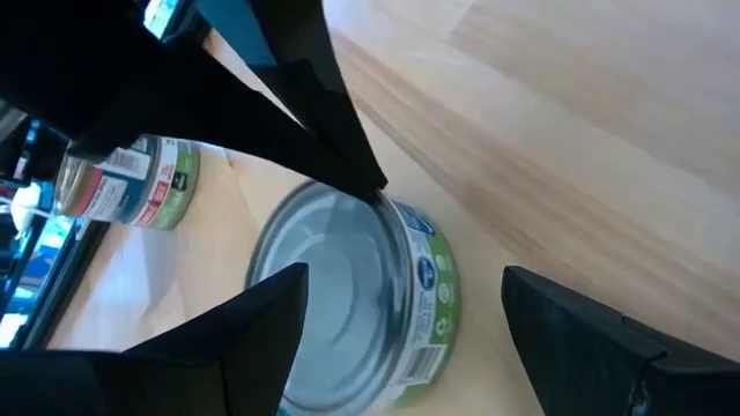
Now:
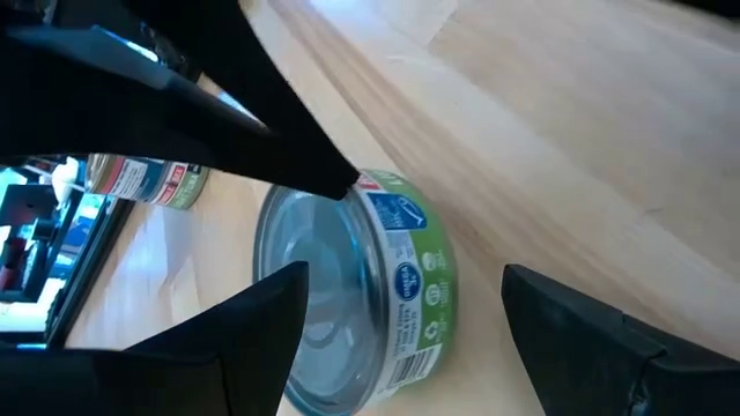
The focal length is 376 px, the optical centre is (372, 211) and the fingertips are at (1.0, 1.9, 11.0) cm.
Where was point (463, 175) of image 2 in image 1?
[490, 165]
